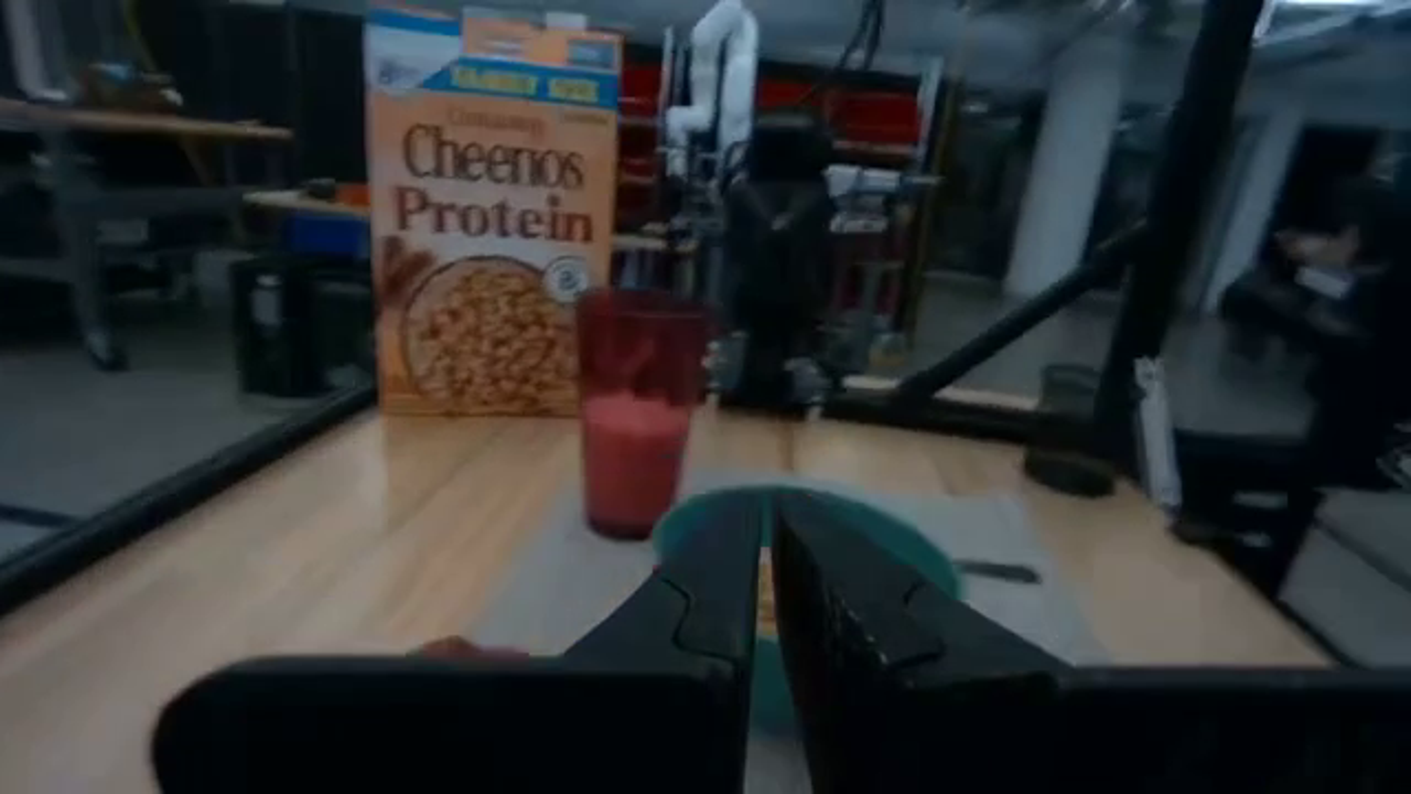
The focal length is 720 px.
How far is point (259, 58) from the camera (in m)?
3.97
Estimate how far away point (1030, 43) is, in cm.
496.1
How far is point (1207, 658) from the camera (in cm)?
42.7
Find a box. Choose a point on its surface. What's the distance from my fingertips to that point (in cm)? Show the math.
Where the fingertips would meet: pixel (776, 528), depth ≈ 11.0 cm
Box: pixel (492, 89), depth ≈ 58.1 cm
Ahead = object depth − fingertip depth = 58.1 − 11.0 = 47.1 cm
Right of the fingertips ≈ -18.8 cm
Down from the fingertips ≈ -27.6 cm
Straight-line distance = √(ahead² + right² + down²) = √(47.1² + (-18.8)² + (-27.6)²) = 57.7 cm
